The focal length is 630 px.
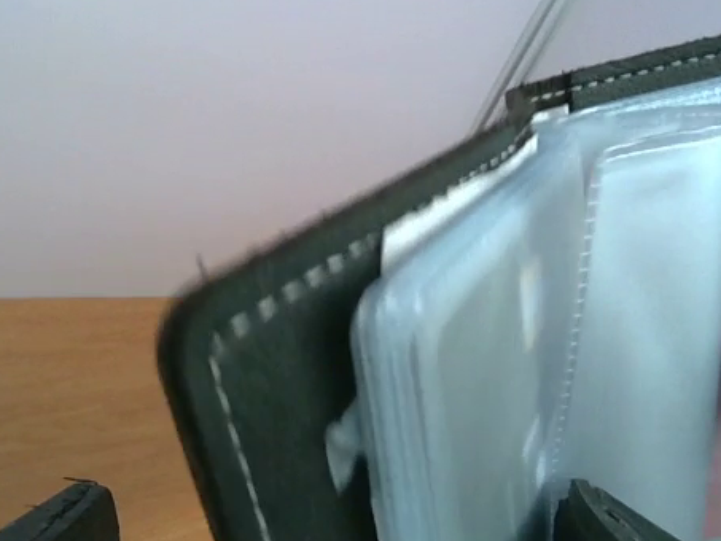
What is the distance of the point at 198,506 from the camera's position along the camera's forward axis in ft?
1.641

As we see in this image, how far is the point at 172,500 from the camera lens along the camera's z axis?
1.622 ft

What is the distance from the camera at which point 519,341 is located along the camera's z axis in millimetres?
78

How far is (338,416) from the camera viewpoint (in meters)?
0.060

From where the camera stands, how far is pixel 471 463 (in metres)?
0.069

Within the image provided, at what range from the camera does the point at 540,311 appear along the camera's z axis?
0.083 metres

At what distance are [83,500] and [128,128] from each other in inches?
22.56

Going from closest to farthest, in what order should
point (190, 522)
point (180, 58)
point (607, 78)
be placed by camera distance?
point (607, 78), point (190, 522), point (180, 58)

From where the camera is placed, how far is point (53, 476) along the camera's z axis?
18.15 inches

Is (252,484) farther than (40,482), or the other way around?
(40,482)

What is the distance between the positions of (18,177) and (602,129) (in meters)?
0.583

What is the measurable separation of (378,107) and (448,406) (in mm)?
766

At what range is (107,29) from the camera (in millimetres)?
536

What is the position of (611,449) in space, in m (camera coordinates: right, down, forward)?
(0.040, 0.029, 0.100)

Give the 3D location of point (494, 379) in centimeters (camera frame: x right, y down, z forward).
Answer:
(1.5, 1.3, 7.2)

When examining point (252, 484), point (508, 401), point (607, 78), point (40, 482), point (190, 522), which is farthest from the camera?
point (190, 522)

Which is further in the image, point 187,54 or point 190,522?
point 187,54

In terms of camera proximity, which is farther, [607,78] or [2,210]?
[2,210]

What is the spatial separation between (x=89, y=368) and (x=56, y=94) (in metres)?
0.251

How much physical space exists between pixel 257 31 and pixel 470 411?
0.627 meters

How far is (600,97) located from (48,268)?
637mm

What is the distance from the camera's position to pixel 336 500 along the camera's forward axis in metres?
0.060

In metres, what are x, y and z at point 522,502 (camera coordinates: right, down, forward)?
(0.022, 0.031, 0.083)
